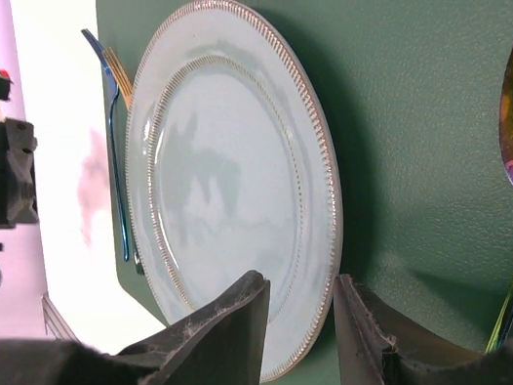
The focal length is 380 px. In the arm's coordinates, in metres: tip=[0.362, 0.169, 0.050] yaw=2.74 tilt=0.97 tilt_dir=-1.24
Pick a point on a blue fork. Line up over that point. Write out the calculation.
Blue fork: at (96, 44)
Going straight down, the gripper lands at: (362, 259)
Error right in the picture ≈ -0.283 m
Error up in the picture ≈ 0.140 m
Picture right, in the arm's axes = (cos(yaw), sin(yaw)) = (cos(2.74), sin(2.74)) = (-0.920, 0.391)
Picture up, in the arm's axes = (-sin(yaw), cos(yaw)) = (-0.391, -0.920)
Move = error right × picture right + error up × picture up = -0.283 × (-0.920, 0.391) + 0.140 × (-0.391, -0.920) = (0.206, -0.239) m
Goal = tip + move = (0.362, 0.169) + (0.206, -0.239) = (0.568, -0.070) m
Length of the move = √(0.206² + (-0.239)²) = 0.316 m
Already lined up (within 0.02 m)? 0.316 ≥ 0.02, so no
